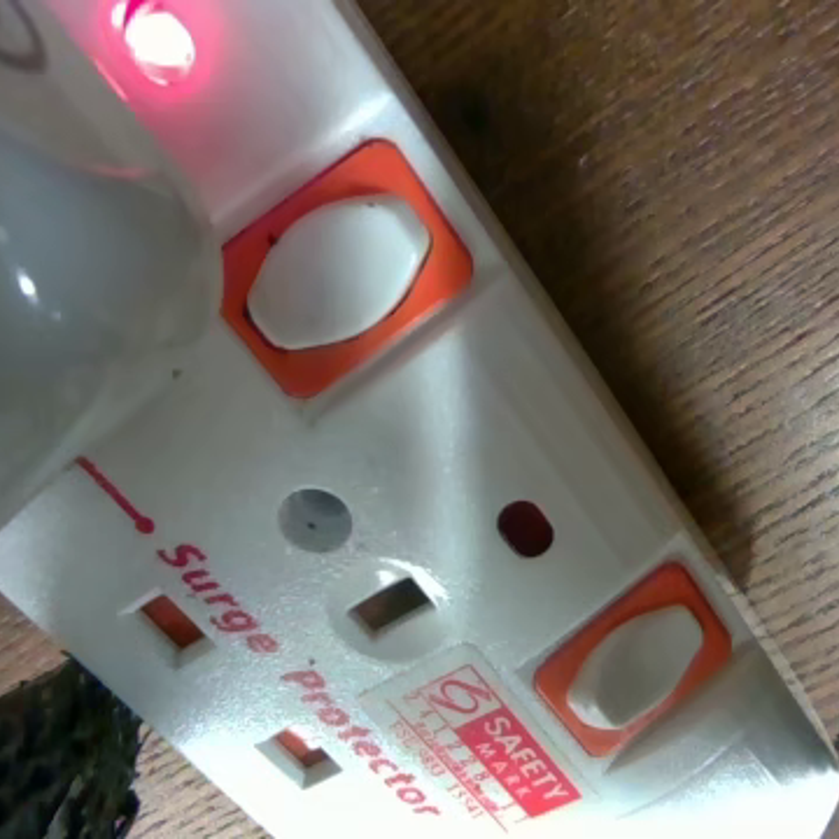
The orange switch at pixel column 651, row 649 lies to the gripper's right.
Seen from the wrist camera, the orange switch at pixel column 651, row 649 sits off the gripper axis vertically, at one centimetre up.
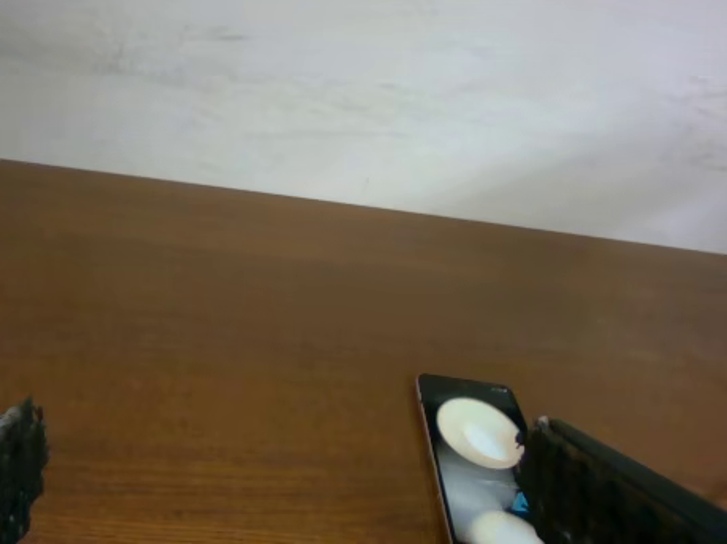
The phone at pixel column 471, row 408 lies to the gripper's right.
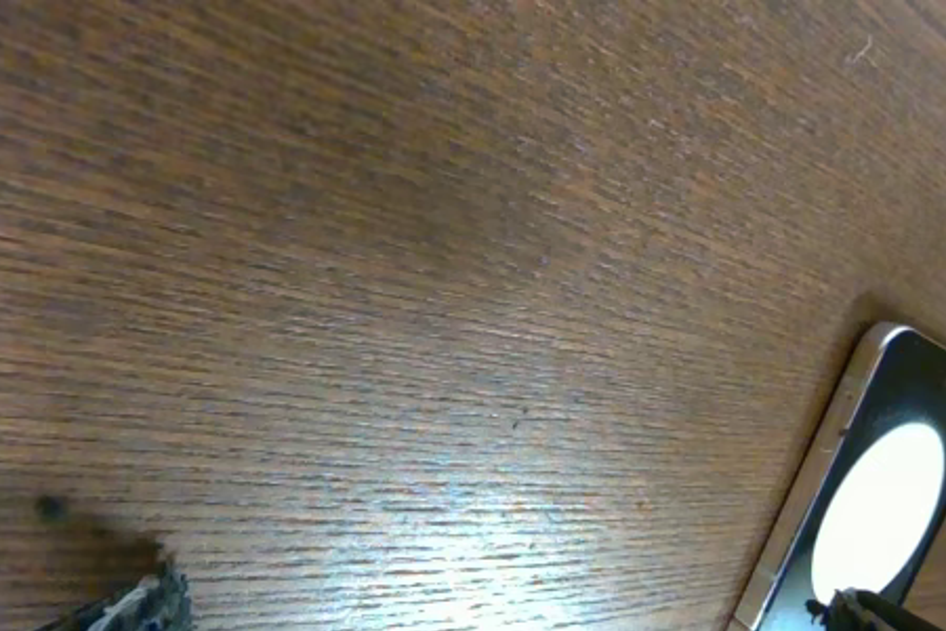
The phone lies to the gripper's right.
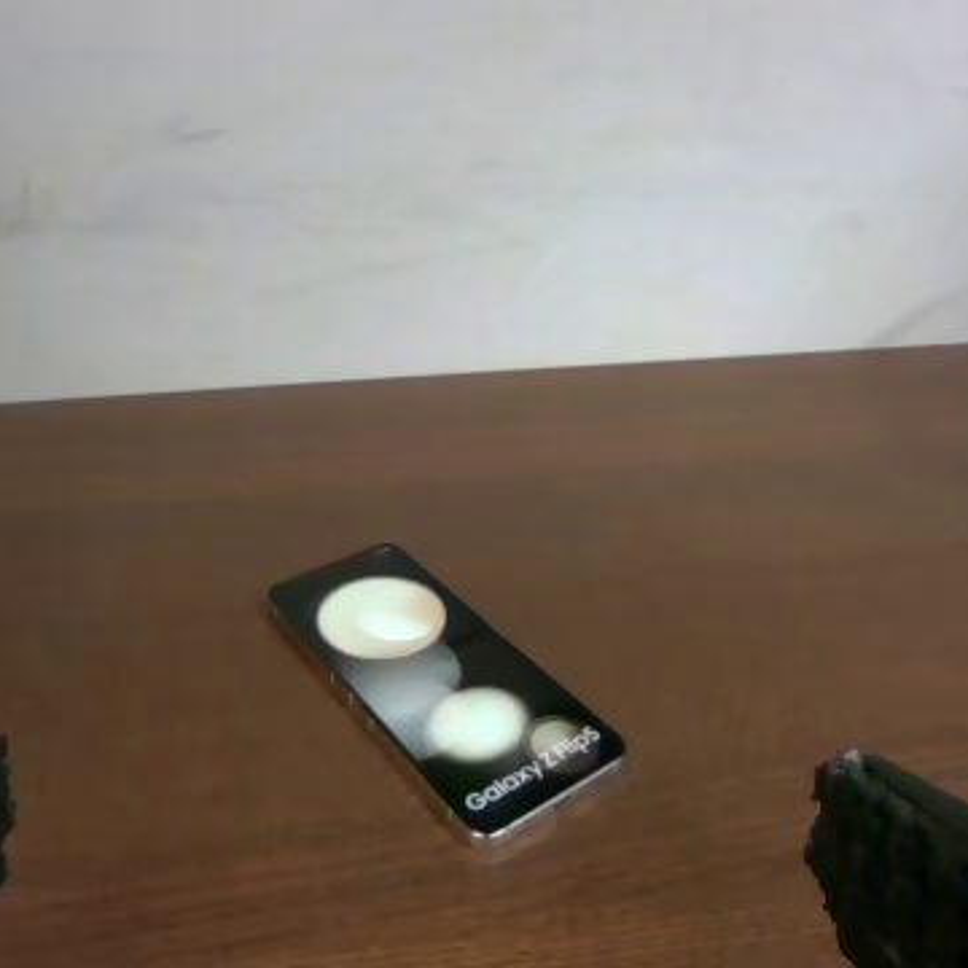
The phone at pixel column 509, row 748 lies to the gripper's right.
